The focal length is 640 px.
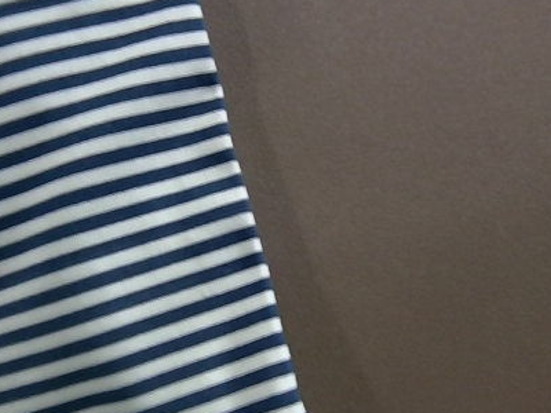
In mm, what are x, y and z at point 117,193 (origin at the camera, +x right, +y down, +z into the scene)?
(-34, -3, 138)

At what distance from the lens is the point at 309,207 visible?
0.501 ft

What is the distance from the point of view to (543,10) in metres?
0.153

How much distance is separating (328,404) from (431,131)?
6.9 cm

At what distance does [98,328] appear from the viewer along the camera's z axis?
0.133m

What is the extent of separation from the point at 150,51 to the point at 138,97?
1.1cm

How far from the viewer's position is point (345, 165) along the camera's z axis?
0.153 metres

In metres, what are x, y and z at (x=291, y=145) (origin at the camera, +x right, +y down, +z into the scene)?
(0.004, -0.015, 0.154)

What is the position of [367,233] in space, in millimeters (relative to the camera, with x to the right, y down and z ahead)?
(22, 6, 152)

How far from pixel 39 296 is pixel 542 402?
0.384 ft

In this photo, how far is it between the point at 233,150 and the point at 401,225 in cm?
4.4

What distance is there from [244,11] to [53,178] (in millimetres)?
61

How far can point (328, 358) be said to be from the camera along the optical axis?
0.494ft

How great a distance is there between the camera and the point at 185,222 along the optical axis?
0.139 meters

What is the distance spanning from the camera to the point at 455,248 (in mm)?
151

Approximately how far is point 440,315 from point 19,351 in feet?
0.314

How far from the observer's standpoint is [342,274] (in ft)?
0.497

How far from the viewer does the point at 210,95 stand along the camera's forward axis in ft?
0.470
